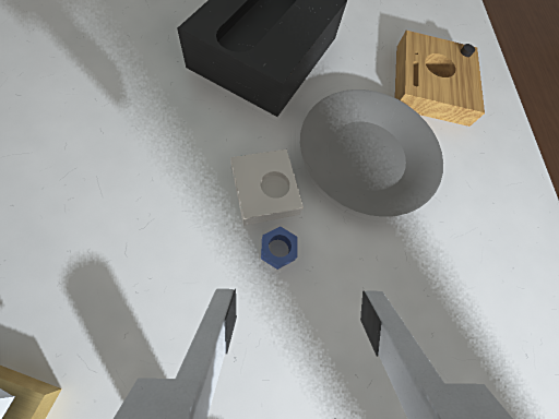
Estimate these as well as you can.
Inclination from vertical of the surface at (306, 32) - 90 degrees
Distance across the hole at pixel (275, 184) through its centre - 1 in
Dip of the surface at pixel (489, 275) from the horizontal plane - 0 degrees
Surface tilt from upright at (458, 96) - 90 degrees
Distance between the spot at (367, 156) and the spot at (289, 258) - 6 in
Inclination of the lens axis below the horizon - 68 degrees
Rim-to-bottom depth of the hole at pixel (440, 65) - 1 in
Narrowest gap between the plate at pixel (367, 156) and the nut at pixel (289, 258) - 2 in
